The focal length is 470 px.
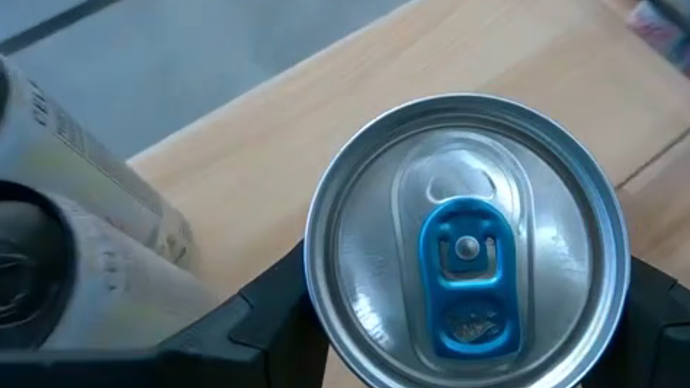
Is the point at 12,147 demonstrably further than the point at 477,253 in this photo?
Yes

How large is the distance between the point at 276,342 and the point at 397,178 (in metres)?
0.03

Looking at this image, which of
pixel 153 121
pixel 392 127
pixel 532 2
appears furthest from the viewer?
pixel 153 121

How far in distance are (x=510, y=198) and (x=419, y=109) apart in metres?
0.02

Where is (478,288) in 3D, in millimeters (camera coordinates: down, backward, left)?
(15, -72, -21)

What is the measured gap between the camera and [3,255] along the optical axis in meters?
0.12

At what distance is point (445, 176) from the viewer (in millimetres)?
78

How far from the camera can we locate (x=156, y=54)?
159.1 cm

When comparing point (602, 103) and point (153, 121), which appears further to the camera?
point (153, 121)

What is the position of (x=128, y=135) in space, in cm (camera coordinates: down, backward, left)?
(-17.7, -148.5, 65.1)

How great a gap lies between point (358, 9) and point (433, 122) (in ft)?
5.47

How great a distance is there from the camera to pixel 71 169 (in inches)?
6.55

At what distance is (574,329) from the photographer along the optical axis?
0.07 meters

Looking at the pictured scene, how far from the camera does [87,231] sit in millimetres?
128

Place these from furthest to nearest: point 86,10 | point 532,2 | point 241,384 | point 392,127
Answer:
point 86,10, point 532,2, point 392,127, point 241,384

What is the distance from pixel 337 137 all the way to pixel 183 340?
0.25 m

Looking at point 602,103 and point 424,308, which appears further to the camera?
point 602,103

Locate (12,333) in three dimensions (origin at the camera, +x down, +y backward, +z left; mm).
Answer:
(32, -116, 75)

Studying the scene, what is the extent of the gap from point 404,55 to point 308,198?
124 millimetres

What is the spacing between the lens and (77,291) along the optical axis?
12.0cm

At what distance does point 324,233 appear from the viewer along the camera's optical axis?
0.262 ft

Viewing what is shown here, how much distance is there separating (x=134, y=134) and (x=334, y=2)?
0.79 m

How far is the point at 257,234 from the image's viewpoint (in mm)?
285
